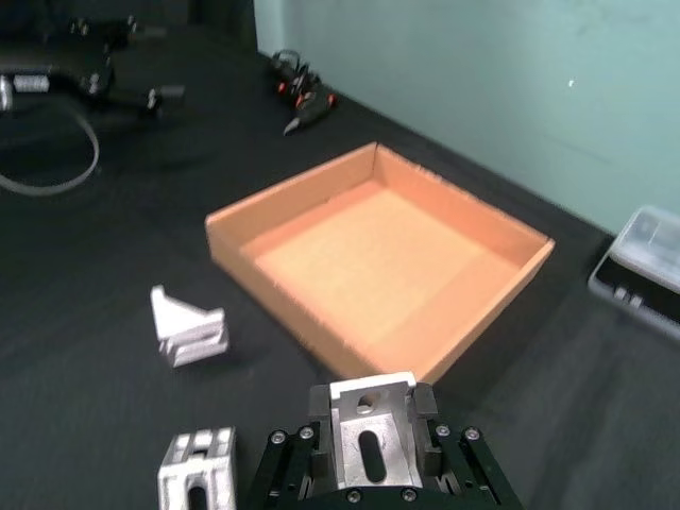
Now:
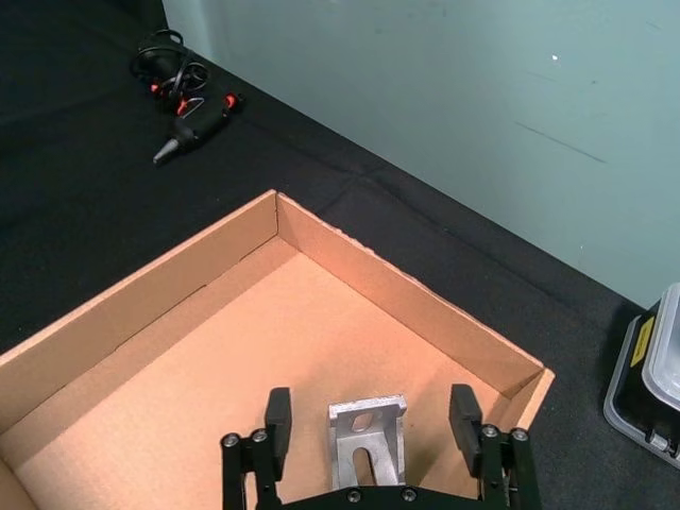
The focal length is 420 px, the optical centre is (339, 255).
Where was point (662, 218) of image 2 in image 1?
[658, 209]
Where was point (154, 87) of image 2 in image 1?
[281, 87]
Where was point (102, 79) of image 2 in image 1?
[236, 82]
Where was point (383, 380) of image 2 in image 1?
[443, 257]
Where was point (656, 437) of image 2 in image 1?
[618, 290]
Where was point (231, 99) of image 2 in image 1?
[331, 98]
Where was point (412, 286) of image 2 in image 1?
[464, 201]
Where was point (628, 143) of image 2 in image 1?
[629, 148]
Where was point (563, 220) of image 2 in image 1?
[579, 214]
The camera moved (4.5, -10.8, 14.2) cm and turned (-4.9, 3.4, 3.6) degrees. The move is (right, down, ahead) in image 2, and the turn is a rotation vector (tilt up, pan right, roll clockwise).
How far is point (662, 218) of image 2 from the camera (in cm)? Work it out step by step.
Same point in image 1: (658, 209)
Lens distortion: small
With the camera's turn undone = (658, 209) rotated by (4.9, -3.4, -3.6) degrees = (620, 156)
Shift in y = 156 - 218 = -62 px
Pixels from centre = 156 - 255 = -99 px
Depth = (focal length * move down - pixels from centre * move ahead) / shift = (420 * (-10.8) - (-99) * 14.2) / (-62) = (-4536 - (-1405.8)) / (-62) = -3130.2 / (-62) = 50.5 cm
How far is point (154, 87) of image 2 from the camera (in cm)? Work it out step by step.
Same point in image 1: (281, 87)
Lens distortion: small
With the camera's turn undone = (281, 87) rotated by (4.9, -3.4, -3.6) degrees = (240, 47)
Shift in x = 240 - 154 = 86 px
Pixels from centre = 240 - 339 = -99 px
Depth = (focal length * move right - pixels from centre * move ahead) / shift = (420 * 4.5 - (-99) * 14.2) / 86 = (1890 - (-1405.8)) / 86 = 3295.8 / 86 = 38.3 cm
